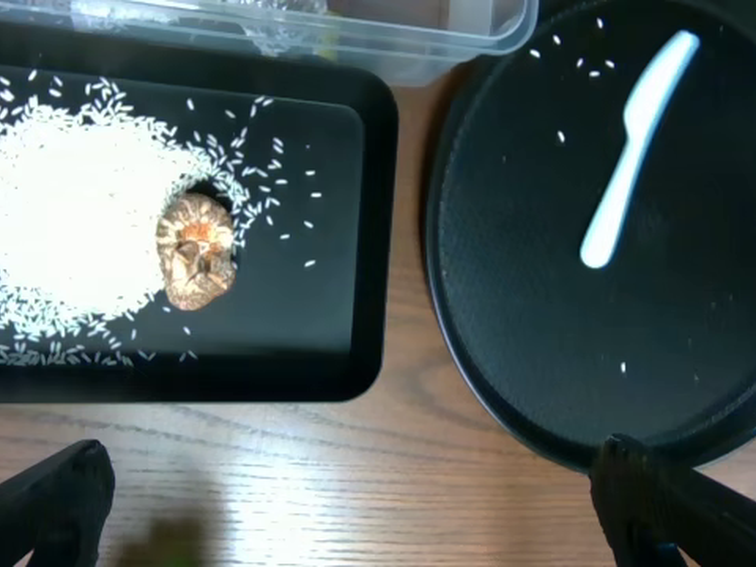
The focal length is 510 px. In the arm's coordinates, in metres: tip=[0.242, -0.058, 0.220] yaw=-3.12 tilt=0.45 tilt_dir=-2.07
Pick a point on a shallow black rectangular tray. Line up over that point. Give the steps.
Shallow black rectangular tray: at (289, 336)
Where the gripper would land: (267, 312)
Offset right in the image ≈ 0.013 m
Offset up in the image ≈ -0.016 m
Image right, in the arm's axes = (cos(yaw), sin(yaw)) = (cos(-3.12), sin(-3.12)) = (-1.000, -0.022)
Image up, in the arm's axes = (-sin(yaw), cos(yaw)) = (0.022, -1.000)
Move = offset right × image right + offset up × image up = 0.013 × (-1.000, -0.022) + (-0.016) × (0.022, -1.000) = (-0.013, 0.016) m
Target = tip + move = (0.242, -0.058) + (-0.013, 0.016) = (0.229, -0.042) m
Distance to move = √((-0.013)² + 0.016²) = 0.021 m
Lined up to begin with (within 0.02 m)? 0.021 ≥ 0.02, so no
